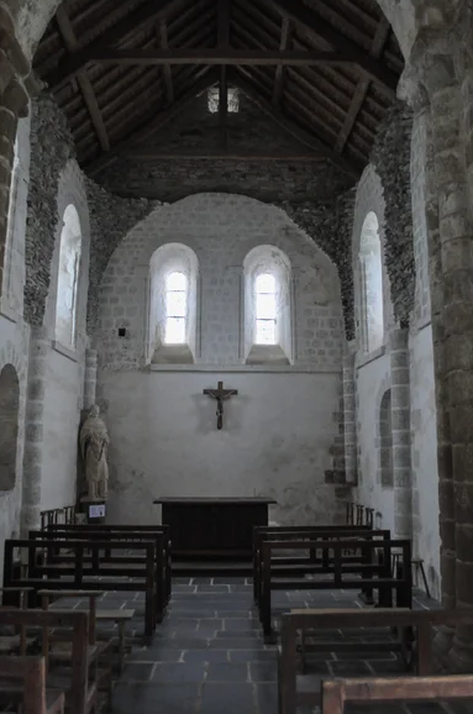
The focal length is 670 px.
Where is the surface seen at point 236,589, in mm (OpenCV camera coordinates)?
(0, 3043, 8769)

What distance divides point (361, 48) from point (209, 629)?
856 centimetres

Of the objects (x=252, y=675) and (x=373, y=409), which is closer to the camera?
(x=252, y=675)

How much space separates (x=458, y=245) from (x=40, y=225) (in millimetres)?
7445

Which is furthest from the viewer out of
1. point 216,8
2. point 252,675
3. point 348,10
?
point 216,8

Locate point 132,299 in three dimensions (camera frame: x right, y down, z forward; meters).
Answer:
(-2.10, -1.16, 13.55)

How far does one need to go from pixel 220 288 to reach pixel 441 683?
11796mm

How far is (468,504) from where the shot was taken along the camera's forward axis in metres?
4.46

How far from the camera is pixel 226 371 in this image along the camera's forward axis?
13391 millimetres

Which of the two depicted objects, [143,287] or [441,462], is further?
[143,287]

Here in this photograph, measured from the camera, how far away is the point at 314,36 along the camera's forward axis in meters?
10.6

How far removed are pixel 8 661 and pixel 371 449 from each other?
395 inches

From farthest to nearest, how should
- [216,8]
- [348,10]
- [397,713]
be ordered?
[216,8] > [348,10] > [397,713]

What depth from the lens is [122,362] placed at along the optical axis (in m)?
13.3

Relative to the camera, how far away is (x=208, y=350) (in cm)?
1347

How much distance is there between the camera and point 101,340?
44.0 ft

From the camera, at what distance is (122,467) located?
12955mm

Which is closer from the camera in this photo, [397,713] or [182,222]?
[397,713]

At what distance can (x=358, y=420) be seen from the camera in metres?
12.9

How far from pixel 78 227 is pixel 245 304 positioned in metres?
3.62

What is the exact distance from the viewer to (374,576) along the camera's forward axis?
8453 millimetres

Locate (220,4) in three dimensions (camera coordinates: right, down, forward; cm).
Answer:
(-28, -605, 1147)

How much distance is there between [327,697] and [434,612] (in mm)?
1362
